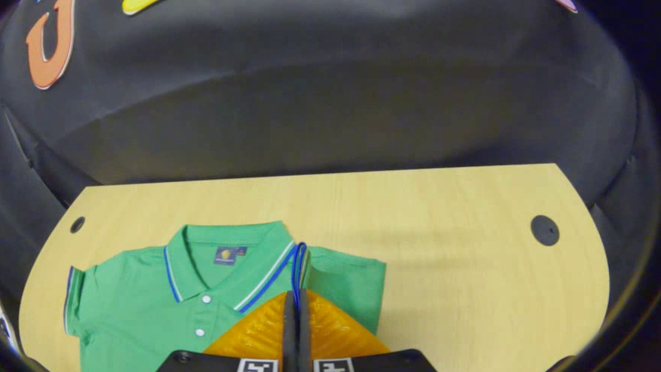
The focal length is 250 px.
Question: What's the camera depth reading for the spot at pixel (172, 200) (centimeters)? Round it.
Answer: 36 cm

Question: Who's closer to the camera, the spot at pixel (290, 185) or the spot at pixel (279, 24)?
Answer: the spot at pixel (279, 24)

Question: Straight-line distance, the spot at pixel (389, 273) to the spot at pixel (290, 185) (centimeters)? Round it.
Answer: 21 cm

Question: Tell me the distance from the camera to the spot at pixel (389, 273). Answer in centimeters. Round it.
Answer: 24 cm

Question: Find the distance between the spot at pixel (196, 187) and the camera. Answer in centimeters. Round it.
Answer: 38 cm

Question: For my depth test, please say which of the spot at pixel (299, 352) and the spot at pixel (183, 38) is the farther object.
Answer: the spot at pixel (183, 38)

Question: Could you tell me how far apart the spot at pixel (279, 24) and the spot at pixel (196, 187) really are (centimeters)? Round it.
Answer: 33 cm

